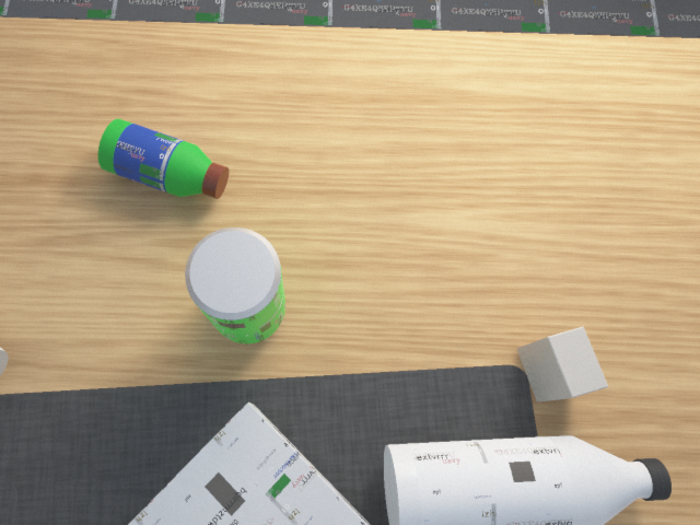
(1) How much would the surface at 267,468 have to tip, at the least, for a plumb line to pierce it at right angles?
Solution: 0 deg.
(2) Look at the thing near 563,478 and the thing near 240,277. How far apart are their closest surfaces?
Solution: 5 inches.
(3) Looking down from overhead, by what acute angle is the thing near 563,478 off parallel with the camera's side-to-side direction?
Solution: 4 deg.
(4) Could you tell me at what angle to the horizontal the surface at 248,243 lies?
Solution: 0 deg.
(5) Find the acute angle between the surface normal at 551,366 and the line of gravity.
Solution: 90 deg.
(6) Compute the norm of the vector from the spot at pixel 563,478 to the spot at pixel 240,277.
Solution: 11 inches.
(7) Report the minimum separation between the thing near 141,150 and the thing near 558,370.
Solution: 12 inches.
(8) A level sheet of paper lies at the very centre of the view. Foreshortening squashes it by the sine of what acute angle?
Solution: 73 deg.
